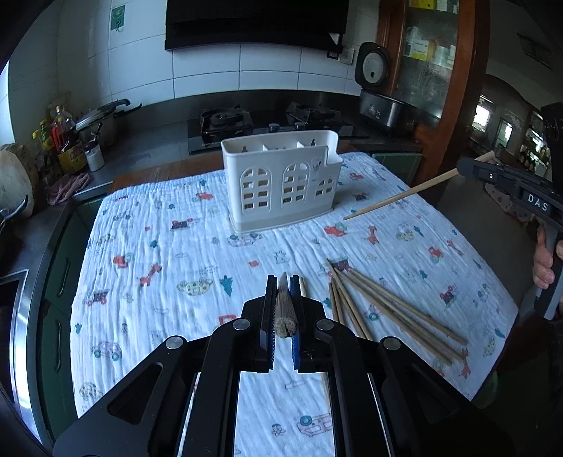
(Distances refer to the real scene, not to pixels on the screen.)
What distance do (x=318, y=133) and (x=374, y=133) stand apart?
75.2cm

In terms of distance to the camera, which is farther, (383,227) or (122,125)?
(122,125)

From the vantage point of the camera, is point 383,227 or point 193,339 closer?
point 193,339

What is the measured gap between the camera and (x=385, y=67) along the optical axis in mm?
918

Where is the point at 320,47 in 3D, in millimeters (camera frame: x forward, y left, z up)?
(835, -188, 945)

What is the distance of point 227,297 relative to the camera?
0.27 m

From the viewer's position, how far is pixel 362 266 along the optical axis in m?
0.32

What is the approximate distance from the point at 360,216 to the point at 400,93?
1.17 meters

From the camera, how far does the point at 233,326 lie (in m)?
0.07

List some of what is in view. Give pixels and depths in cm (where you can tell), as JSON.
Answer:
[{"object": "white slotted utensil caddy", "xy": [282, 186], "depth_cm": 32.3}, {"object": "printed cloth", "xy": [158, 253], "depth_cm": 31.1}, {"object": "dark chopstick", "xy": [284, 309]}, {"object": "light wooden chopstick", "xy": [415, 190]}, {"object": "wooden cabinet", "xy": [440, 88], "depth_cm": 75.6}]

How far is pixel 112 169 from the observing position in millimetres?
538

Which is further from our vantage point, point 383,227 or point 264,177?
point 383,227

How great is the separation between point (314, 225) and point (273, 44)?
1020 mm

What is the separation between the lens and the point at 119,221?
1.168 feet

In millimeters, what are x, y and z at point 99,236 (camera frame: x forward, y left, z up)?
(322, 375, -18)

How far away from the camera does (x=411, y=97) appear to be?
968 millimetres

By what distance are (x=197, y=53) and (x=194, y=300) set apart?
1.06m

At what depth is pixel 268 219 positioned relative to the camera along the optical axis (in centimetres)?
35.9
